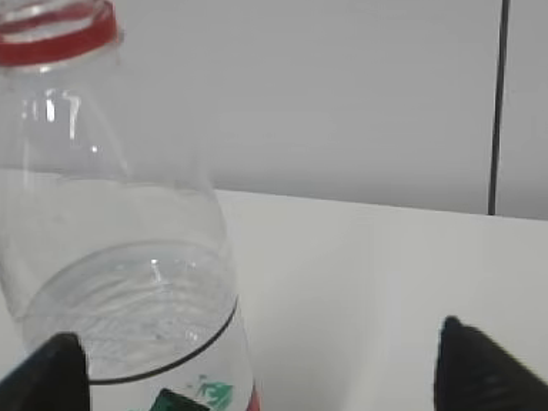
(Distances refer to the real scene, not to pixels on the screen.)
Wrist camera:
Please determine how far apart the spot at <386, 4> and the spot at <213, 56> are. Tell me briefly. That's roughly 0.124 m.
Find the distance between the spot at <527, 76> and the camera. Tell me briefly. It's about 0.412 m away.
How far is it from the spot at <24, 87> over to the spot at <220, 390>? Tell me briefly. Somewhere around 0.101 m.
Say the depth of the spot at <468, 400>. Tell me briefly. It's roughly 0.105 m from the lens.
